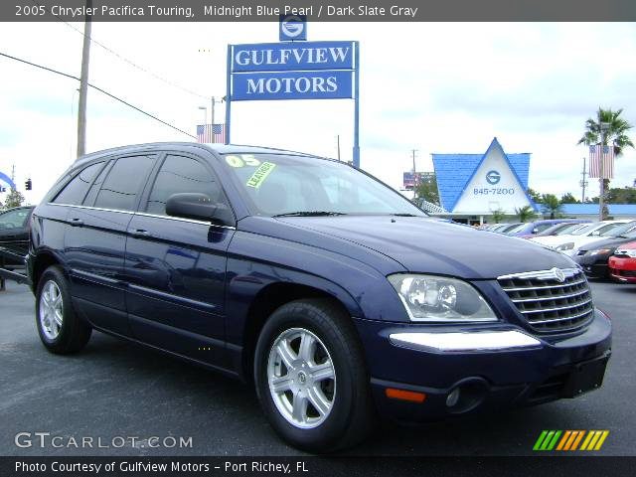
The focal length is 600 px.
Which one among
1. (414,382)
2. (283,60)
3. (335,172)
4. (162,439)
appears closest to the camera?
(414,382)

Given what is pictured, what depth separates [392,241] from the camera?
3033 millimetres

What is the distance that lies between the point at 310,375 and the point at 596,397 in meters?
2.20

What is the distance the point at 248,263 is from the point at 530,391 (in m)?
1.56

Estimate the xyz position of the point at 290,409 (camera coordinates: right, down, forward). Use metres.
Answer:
(-0.14, 0.90, 3.15)

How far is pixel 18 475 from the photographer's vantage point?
2881 mm

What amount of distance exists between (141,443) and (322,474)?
1029 mm

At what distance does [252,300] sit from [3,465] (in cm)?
147

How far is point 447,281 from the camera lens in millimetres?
2766

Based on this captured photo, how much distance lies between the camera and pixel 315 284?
293cm

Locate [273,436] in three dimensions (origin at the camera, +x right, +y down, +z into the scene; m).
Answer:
(-0.24, 1.09, 3.29)

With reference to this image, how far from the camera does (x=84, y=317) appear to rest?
471 centimetres

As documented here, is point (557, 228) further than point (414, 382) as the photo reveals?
Yes

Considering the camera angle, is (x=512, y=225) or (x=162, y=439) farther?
(x=512, y=225)

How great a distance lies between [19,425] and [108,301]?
107cm

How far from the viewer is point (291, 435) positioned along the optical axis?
3061mm

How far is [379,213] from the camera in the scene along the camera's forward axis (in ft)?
13.5

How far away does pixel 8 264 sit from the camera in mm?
9234

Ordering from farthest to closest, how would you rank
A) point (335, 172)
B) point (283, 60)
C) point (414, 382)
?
point (283, 60), point (335, 172), point (414, 382)

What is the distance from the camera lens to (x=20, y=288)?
10594mm

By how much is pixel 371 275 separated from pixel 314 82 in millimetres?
13547

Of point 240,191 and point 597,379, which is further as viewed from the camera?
point 240,191

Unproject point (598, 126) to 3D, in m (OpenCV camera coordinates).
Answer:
(17.99, -7.16, 38.38)
